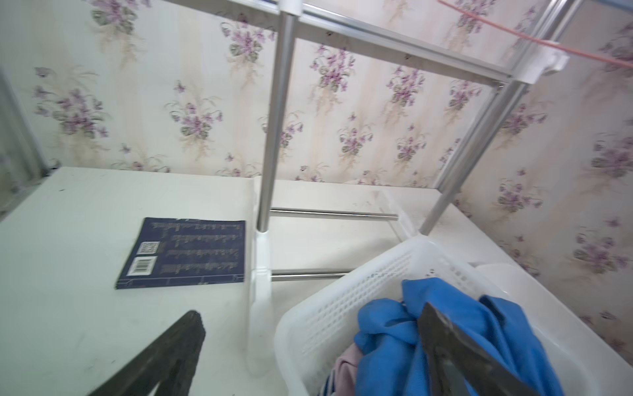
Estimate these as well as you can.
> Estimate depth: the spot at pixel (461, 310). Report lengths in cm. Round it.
28 centimetres.
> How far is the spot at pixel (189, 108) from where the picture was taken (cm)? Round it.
53 centimetres.
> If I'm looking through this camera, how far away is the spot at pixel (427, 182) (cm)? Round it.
89 centimetres.
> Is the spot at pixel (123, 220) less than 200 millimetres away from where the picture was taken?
No.
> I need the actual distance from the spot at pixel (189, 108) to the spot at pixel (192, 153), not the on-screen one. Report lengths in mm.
108 millimetres.
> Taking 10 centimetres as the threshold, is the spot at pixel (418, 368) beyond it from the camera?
Yes.
